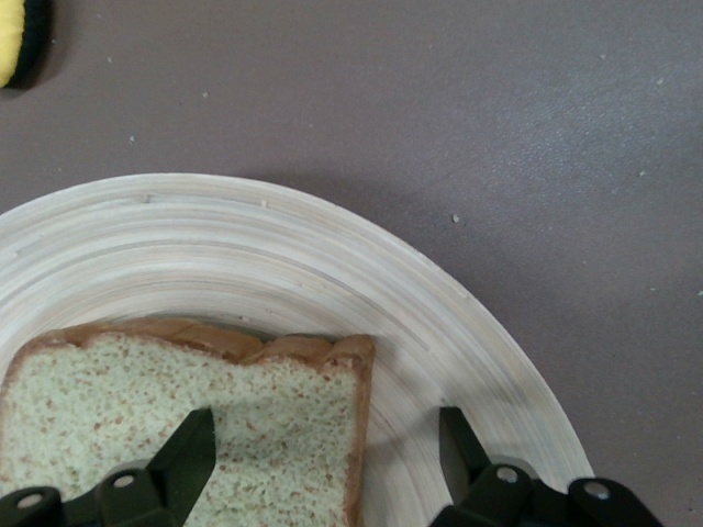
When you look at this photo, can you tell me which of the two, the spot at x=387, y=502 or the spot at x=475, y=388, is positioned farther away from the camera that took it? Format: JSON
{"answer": "spot at x=387, y=502"}
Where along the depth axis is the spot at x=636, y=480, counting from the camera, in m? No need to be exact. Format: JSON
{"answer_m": 0.17}
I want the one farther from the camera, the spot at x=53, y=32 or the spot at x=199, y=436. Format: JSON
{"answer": "spot at x=53, y=32"}
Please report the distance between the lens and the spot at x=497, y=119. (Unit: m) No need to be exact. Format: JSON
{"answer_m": 0.17}
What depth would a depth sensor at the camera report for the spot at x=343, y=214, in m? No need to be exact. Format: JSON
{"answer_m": 0.13}
